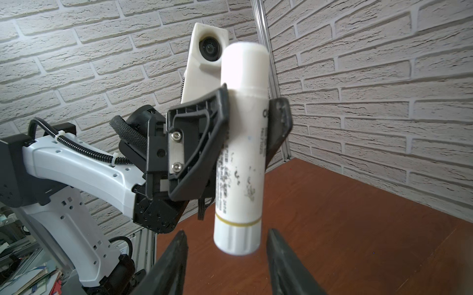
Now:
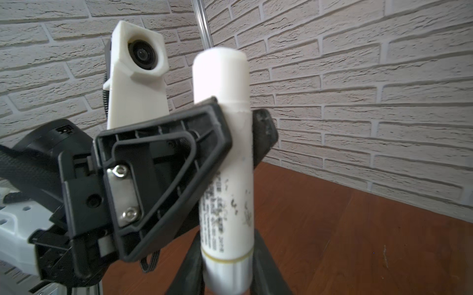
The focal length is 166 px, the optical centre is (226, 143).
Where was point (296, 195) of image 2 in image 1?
[360, 211]
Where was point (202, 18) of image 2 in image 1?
[260, 12]
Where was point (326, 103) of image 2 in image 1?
[418, 96]
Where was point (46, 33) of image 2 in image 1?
[131, 43]
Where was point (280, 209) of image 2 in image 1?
[337, 223]
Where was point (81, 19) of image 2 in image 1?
[155, 27]
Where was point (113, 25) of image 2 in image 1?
[180, 29]
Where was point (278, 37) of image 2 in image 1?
[348, 18]
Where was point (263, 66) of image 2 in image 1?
[326, 55]
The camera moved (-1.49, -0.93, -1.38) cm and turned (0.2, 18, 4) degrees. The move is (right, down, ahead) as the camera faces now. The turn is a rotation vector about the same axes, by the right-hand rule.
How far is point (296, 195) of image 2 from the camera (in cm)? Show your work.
In image 1: (360, 211)
Lens distortion: small
Without the rotation = (360, 211) rotated by (-0.2, -18, -4) degrees = (293, 194)
Disparity in x = 293 − 296 = -3 px, too small to triangulate
Depth ≈ 57.3 cm
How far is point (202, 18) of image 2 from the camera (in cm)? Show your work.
In image 1: (260, 12)
Lens distortion: small, but non-square pixels can throw off triangulation
Depth ≈ 72.4 cm
